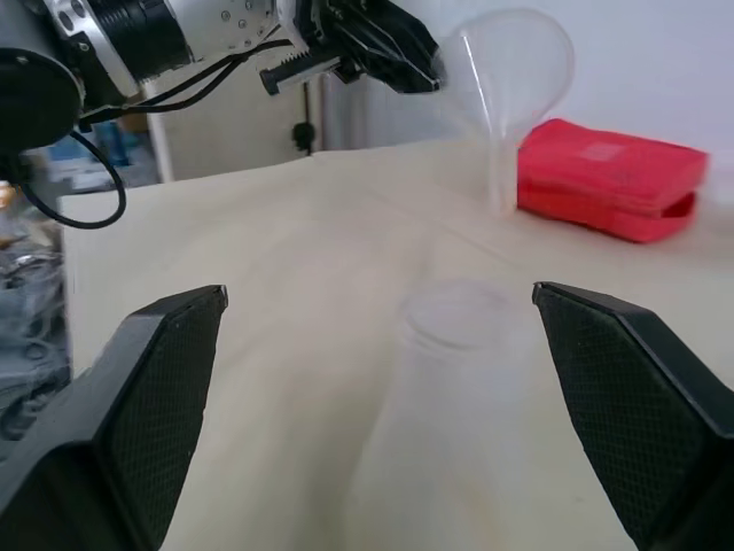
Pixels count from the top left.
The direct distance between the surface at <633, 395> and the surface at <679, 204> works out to 544 mm.
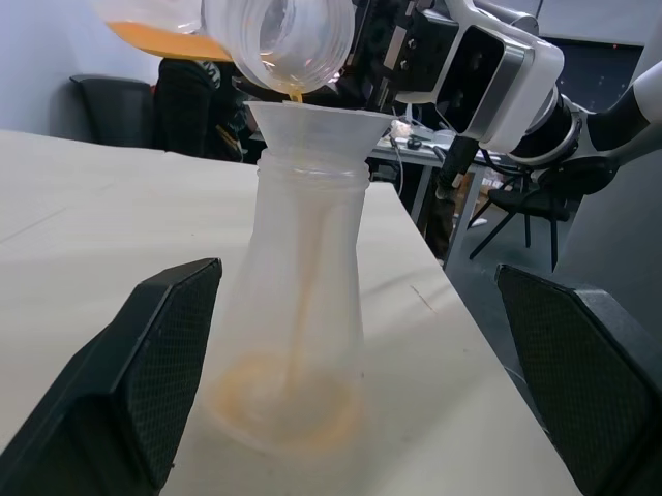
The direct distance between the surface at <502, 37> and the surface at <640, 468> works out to 164 mm.
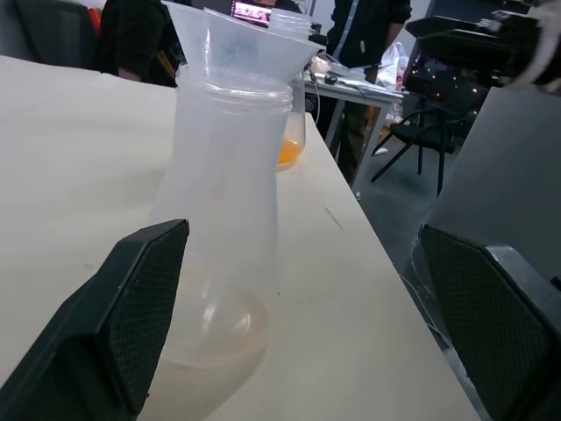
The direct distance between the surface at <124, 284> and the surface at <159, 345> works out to 22 mm.
